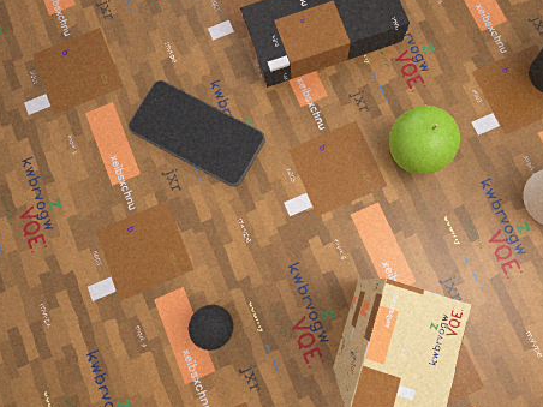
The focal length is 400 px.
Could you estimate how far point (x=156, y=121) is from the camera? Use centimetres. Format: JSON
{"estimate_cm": 48.5}
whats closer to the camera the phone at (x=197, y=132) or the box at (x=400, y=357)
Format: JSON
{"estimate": "box"}
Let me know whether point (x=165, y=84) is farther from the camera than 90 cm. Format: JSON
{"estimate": false}
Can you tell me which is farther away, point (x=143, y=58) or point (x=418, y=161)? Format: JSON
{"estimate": "point (x=143, y=58)"}
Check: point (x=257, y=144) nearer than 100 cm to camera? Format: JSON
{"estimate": true}
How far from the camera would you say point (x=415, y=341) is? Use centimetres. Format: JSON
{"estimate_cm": 26.9}
